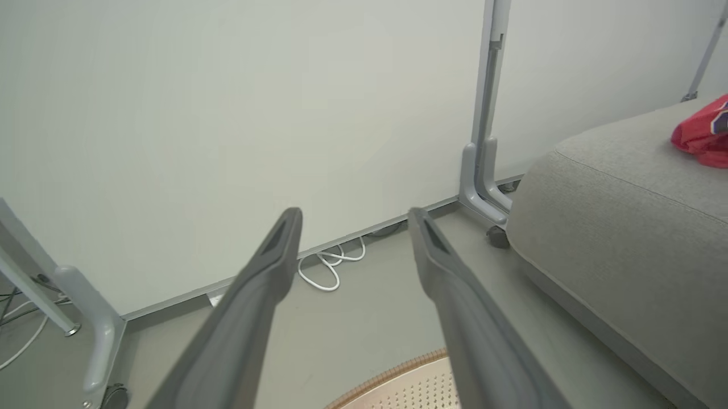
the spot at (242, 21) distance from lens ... 0.446 metres.
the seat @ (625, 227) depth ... 0.376 metres.
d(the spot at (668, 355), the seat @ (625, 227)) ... 0.183 metres.
